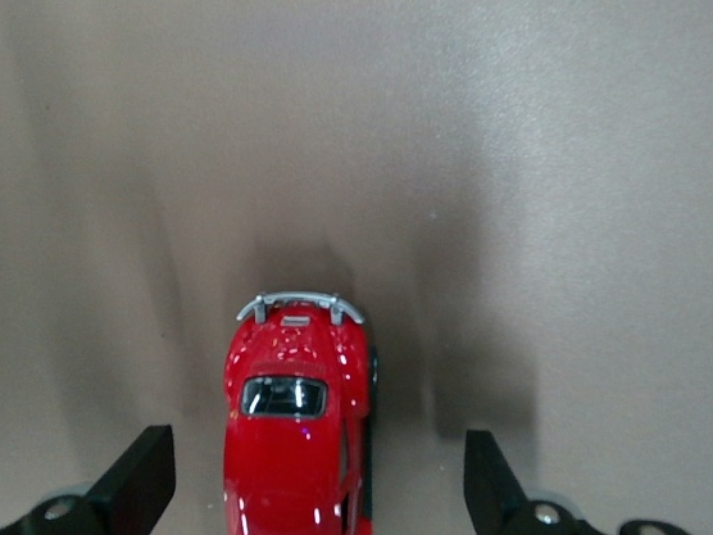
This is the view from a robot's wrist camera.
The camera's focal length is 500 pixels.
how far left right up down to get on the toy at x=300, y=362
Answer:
Left by 0.5 cm and up by 3.6 cm
